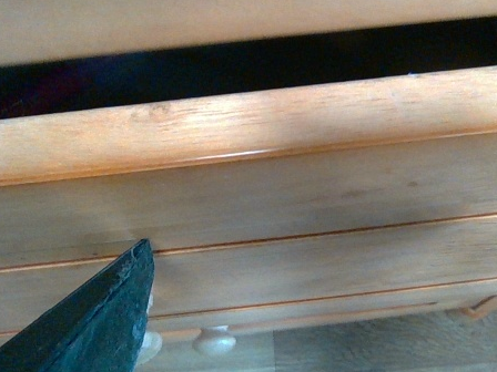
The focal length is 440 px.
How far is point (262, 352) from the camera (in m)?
0.43
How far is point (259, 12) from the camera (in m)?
0.07
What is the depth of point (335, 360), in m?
0.42
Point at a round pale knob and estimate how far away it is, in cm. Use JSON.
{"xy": [215, 342], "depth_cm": 25.6}
